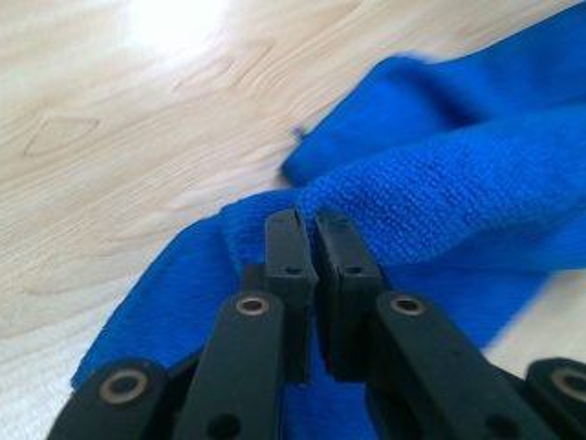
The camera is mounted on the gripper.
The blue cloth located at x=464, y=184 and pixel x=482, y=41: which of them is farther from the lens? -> pixel x=482, y=41
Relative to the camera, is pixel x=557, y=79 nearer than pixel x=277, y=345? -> no
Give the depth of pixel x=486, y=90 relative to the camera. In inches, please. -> about 8.3 inches
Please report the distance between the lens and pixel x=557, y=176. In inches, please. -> about 5.3 inches
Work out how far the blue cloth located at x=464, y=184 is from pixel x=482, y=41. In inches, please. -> about 6.5 inches
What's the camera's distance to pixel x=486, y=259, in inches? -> about 6.1 inches
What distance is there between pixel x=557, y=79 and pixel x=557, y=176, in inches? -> about 4.4 inches
